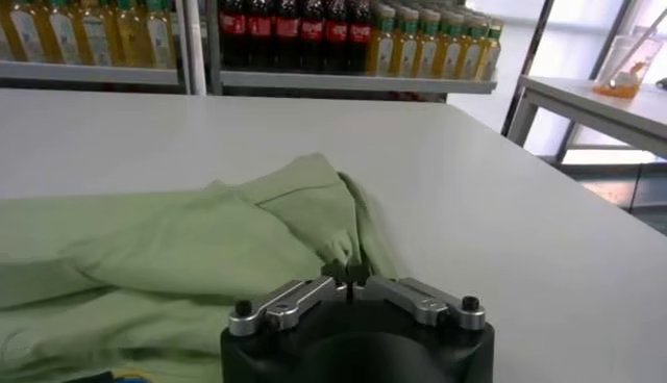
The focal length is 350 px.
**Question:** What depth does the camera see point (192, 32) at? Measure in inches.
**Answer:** Somewhere near 30.9 in.

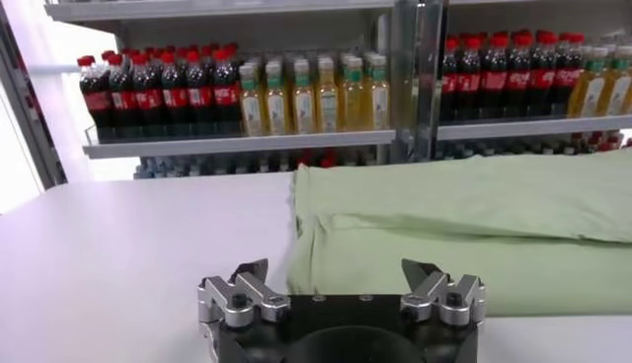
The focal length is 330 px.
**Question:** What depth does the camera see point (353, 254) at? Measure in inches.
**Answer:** Somewhere near 11.4 in.

